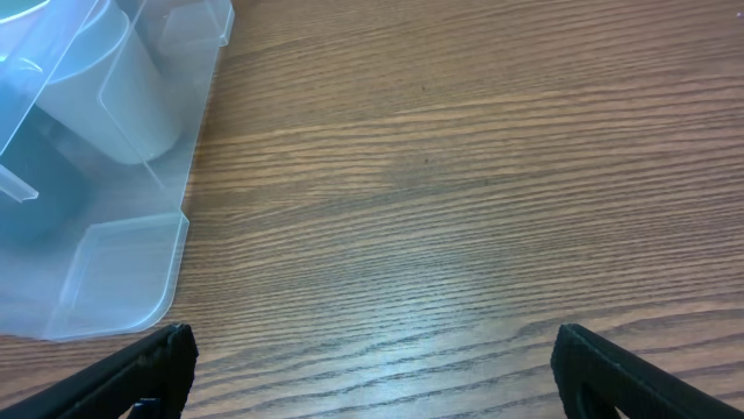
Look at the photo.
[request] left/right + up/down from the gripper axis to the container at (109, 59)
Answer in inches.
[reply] 5.5 to the left and 2.4 up
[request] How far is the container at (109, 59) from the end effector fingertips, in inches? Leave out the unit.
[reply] 8.1
